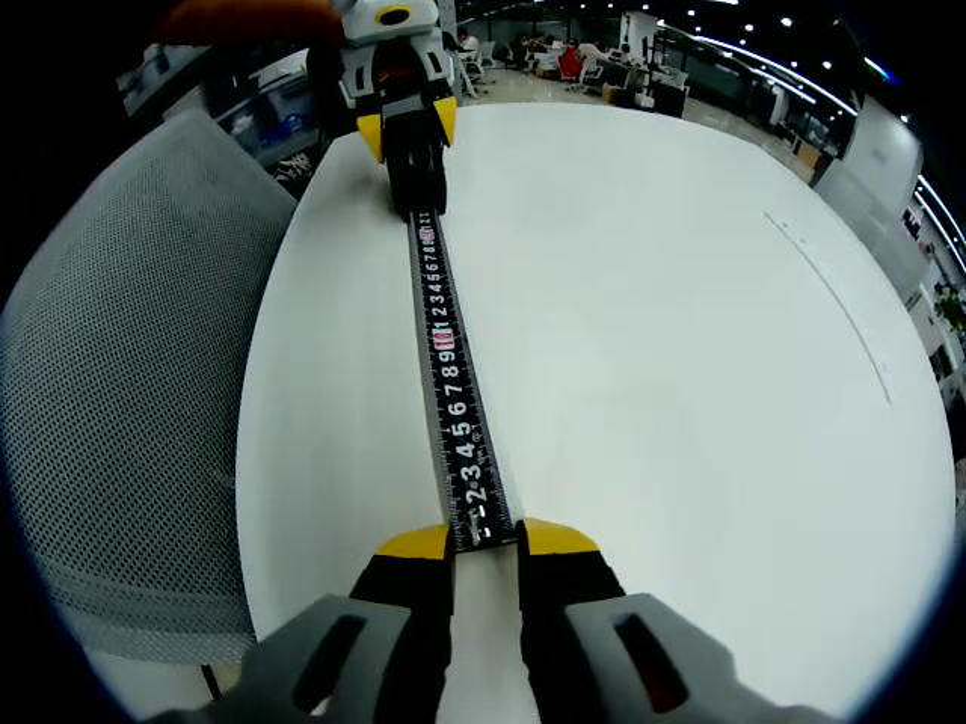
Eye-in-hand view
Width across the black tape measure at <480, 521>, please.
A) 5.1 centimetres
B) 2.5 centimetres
B)

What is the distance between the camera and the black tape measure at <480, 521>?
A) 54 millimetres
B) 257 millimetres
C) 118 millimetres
C)

